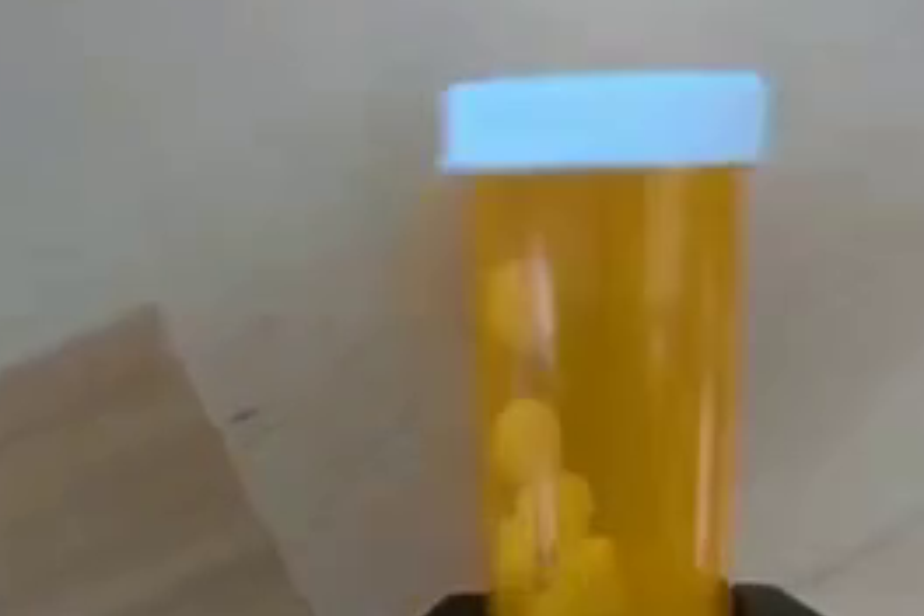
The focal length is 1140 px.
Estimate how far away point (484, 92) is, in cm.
8.6
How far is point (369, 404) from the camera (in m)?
0.105
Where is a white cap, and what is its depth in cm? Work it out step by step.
Position in the image: (659, 120)
Opposite edges: (441, 125), (763, 116)
Size in pixels = sqrt((763 - 441)^2 + (125 - 116)^2) = 322 px
True size ≈ 2.5 cm
Distance = focal length * true size / size in pixels = 1140 * 2.5 / 322 = 8.9 cm
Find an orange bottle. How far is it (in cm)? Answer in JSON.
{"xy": [603, 159], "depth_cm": 8.3}
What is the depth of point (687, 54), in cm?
10.9
